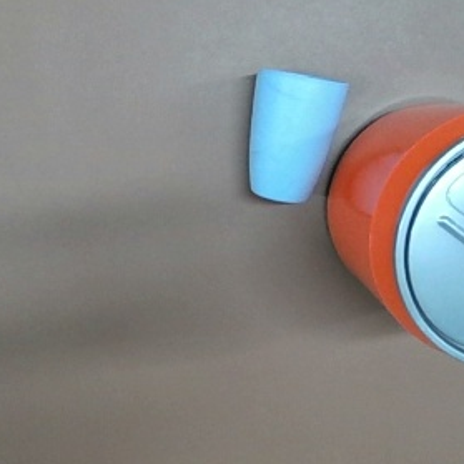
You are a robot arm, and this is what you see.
Q1. I want to know how far the small light-blue tapered plastic cup located at column 298, row 108 is from the camera. Give it in cm. Just the number.
A1. 52.8

Q2. What width must the gripper clear to close on the small light-blue tapered plastic cup located at column 298, row 108? Give it in cm. Just the number.
A2. 6.8

Q3. What's the real length of the small light-blue tapered plastic cup located at column 298, row 108, longest dimension? Give it in cm. Just the number.
A3. 10.6

